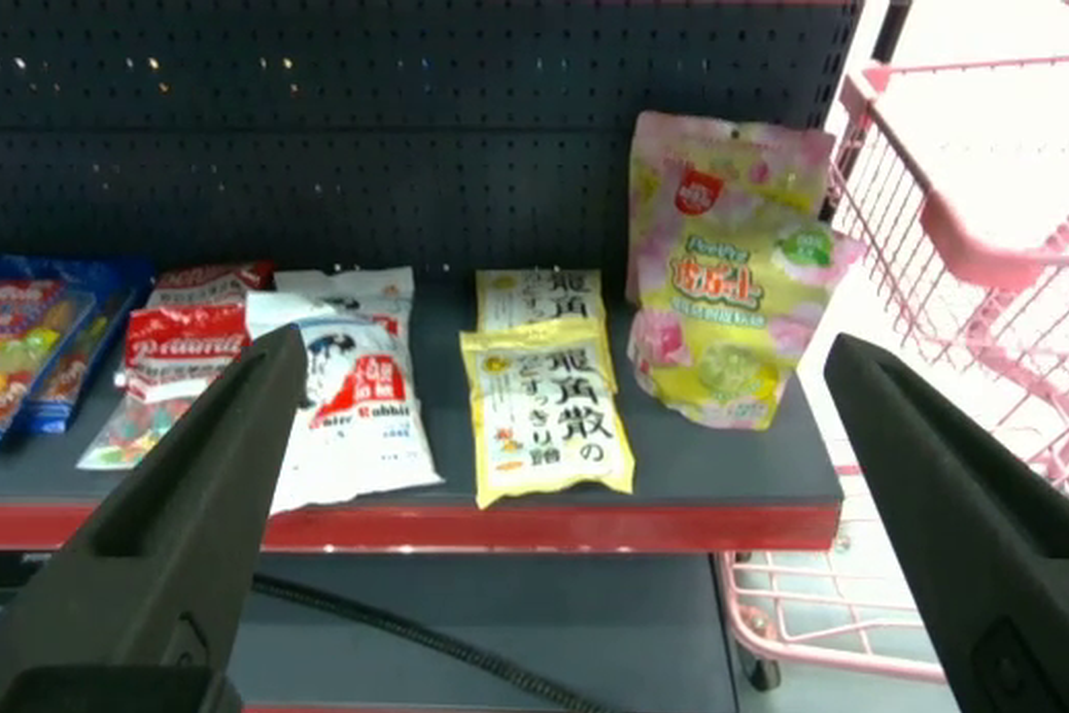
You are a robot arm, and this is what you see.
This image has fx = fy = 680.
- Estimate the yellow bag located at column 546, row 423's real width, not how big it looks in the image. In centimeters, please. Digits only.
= 11.8
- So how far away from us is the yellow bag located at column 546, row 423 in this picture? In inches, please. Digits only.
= 22.2
